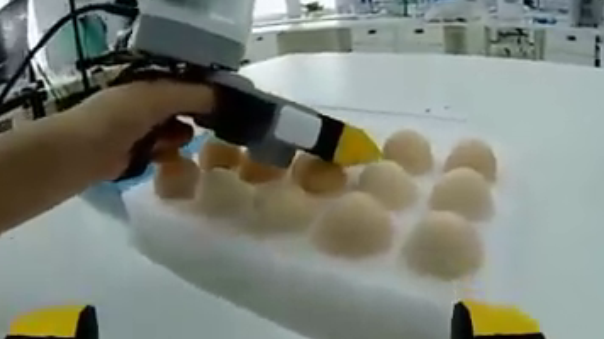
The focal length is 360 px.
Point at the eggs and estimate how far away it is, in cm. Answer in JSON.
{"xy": [353, 224], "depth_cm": 19.0}
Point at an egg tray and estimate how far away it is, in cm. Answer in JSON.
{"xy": [285, 273], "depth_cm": 19.1}
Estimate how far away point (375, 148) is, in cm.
24.5
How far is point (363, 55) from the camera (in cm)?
110.1
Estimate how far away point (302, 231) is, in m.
0.211
